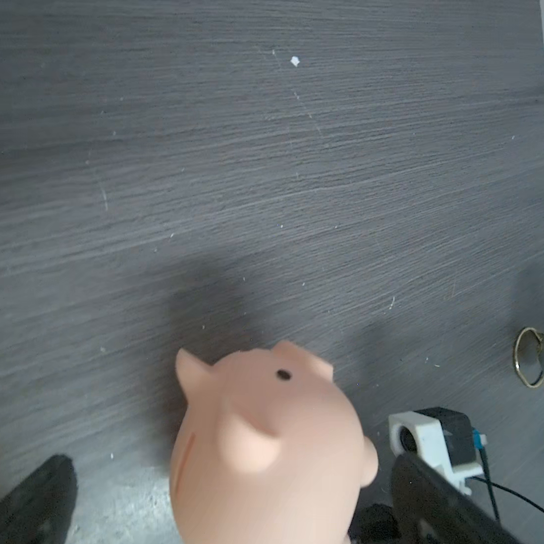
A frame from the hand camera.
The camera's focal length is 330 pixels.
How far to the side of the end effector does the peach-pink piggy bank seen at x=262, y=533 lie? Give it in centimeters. 1.4 cm to the right.
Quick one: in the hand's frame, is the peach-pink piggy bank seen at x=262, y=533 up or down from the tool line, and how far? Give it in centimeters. 5.2 cm down.
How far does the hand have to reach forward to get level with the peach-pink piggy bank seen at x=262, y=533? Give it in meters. About 0.013 m.
